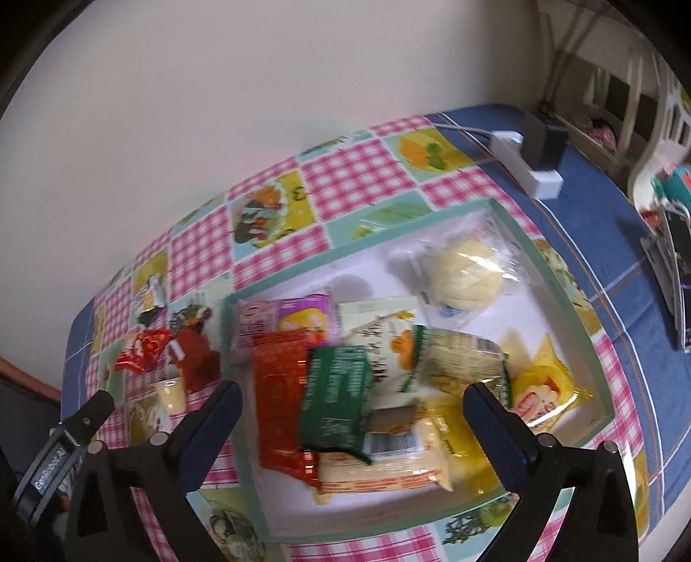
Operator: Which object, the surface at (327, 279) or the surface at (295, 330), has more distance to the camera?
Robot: surface at (327, 279)
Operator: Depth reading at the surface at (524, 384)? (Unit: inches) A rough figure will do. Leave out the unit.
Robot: 5
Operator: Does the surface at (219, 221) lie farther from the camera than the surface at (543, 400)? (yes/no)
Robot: Yes.
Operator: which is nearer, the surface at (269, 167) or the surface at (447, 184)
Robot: surface at (447, 184)
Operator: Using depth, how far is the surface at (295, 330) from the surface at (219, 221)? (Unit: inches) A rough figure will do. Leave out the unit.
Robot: 10
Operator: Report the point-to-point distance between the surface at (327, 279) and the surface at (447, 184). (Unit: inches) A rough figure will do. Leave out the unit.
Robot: 7
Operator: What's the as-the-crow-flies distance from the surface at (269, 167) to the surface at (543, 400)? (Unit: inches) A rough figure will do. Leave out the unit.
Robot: 17
